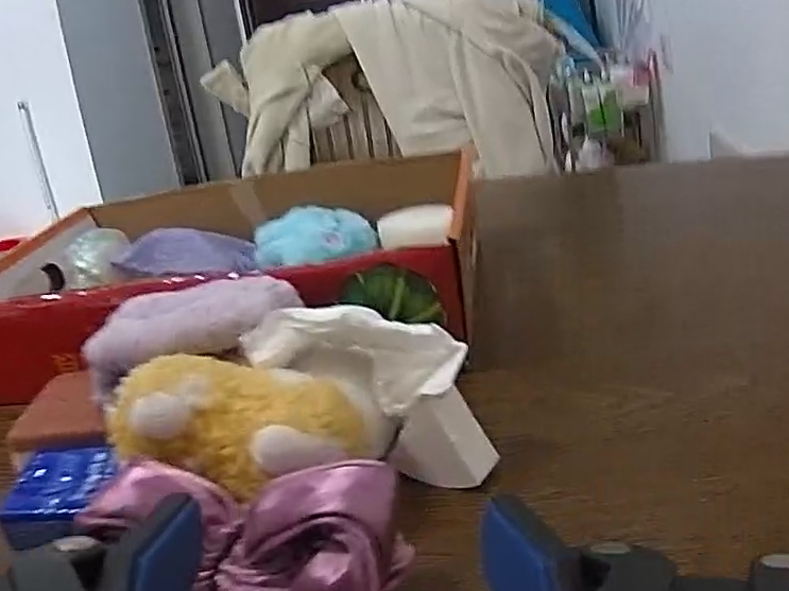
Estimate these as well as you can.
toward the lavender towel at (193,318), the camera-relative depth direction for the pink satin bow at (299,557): farther
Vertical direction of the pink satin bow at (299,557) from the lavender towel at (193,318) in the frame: down
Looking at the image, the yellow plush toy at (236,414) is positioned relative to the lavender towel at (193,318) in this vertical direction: down.
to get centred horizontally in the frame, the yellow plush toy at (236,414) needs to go right.
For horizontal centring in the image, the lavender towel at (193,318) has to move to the right.
